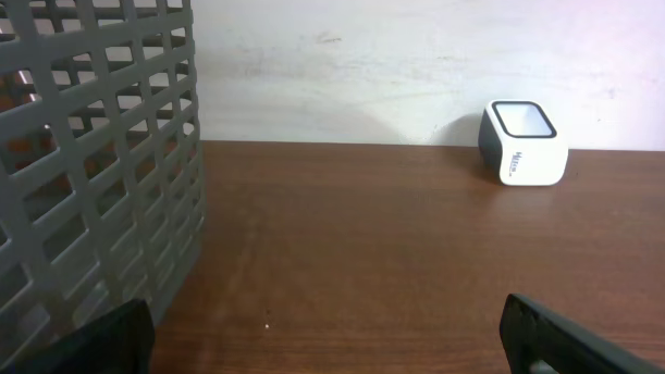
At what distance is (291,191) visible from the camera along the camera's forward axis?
0.489 meters

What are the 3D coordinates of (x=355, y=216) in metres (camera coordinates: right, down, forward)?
(0.028, 0.037, 0.438)

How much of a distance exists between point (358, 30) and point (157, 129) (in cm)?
40.3

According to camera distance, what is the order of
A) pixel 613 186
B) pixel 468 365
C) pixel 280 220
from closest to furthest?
pixel 468 365 < pixel 280 220 < pixel 613 186

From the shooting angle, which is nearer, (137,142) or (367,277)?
(137,142)

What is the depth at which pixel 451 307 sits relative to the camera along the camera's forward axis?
31.7 cm

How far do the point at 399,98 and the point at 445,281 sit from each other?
343 millimetres

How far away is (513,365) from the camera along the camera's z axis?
8.7 cm

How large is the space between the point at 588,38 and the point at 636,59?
0.280 feet

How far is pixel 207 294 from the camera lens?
32.6 centimetres

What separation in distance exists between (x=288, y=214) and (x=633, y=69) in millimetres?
574

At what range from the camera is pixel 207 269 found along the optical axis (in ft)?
1.165

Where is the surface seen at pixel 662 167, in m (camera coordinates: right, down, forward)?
(0.524, -0.030, 0.560)

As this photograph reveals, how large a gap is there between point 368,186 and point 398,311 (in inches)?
8.72

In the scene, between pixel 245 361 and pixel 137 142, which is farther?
pixel 245 361

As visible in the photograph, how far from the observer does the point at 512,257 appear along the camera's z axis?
0.376 meters

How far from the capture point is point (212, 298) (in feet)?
1.058

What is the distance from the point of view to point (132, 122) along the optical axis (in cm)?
20.3

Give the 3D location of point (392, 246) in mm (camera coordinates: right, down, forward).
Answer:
(66, 65, 389)

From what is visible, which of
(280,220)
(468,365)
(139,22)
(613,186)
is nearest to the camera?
(139,22)

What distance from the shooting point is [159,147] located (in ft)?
0.776

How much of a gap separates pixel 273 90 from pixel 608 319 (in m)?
0.527

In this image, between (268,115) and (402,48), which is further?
(268,115)
